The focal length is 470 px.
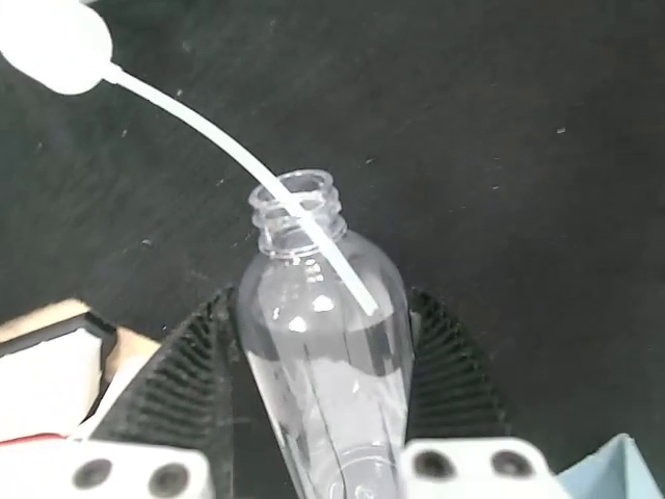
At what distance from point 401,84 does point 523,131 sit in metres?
0.051

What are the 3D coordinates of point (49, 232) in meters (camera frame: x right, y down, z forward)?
(-0.098, -0.004, 0.168)

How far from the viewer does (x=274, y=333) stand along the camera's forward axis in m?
0.120

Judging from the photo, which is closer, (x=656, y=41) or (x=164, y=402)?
(x=164, y=402)

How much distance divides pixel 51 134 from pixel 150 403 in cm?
11.1

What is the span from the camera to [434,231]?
0.612ft

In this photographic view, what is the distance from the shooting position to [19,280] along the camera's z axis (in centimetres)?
17.2

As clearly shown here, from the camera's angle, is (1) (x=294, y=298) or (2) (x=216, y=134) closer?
(1) (x=294, y=298)

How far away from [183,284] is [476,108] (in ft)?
0.418

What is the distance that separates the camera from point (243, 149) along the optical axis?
0.167 meters

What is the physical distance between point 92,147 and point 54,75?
0.024 m

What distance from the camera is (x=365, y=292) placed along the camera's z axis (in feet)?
0.394

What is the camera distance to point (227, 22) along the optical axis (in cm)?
15.5

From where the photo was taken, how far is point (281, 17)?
0.156 m

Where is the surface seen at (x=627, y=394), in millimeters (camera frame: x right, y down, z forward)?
(143, 72, 226)

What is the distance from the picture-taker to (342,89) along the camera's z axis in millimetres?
165

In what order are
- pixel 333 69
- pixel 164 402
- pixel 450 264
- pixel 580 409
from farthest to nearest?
pixel 580 409 > pixel 450 264 > pixel 333 69 > pixel 164 402

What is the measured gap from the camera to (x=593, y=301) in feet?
0.678

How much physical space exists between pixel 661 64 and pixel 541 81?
0.160 ft

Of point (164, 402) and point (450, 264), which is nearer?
point (164, 402)

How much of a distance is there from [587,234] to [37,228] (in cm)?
21.2

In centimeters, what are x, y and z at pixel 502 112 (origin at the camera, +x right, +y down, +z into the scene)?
(6.5, -4.9, 17.5)

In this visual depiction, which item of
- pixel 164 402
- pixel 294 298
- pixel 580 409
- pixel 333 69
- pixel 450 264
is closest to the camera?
pixel 164 402
